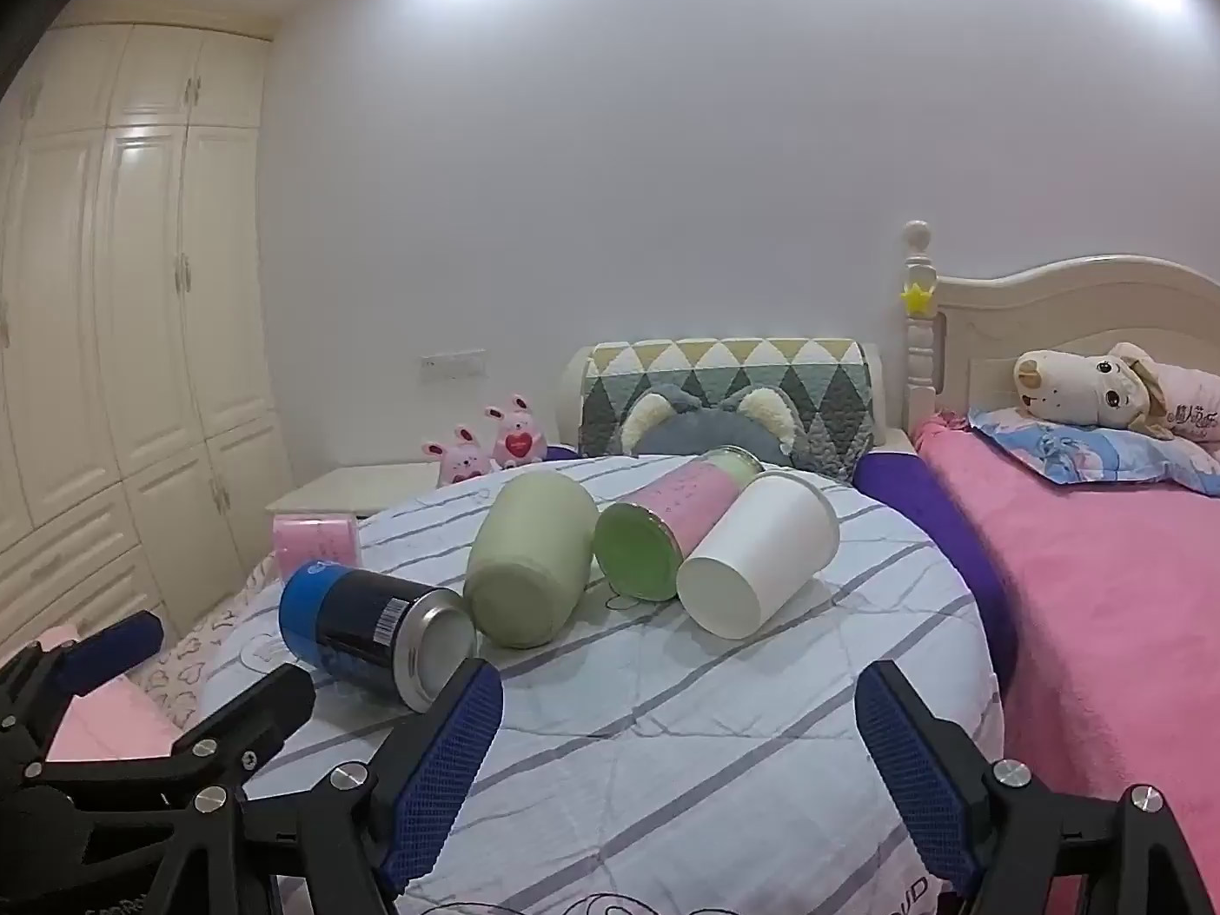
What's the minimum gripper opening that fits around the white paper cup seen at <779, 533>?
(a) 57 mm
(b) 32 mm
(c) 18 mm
a
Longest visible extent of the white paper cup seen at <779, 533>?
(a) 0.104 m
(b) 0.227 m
a
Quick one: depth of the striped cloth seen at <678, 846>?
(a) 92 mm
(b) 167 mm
b
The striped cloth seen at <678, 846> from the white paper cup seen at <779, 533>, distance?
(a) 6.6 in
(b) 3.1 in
a
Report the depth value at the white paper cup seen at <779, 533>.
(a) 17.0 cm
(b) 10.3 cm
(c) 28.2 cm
c
